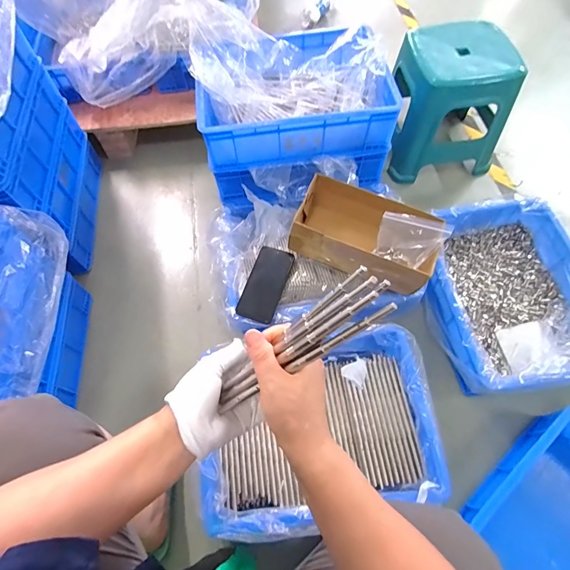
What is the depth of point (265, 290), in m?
0.754
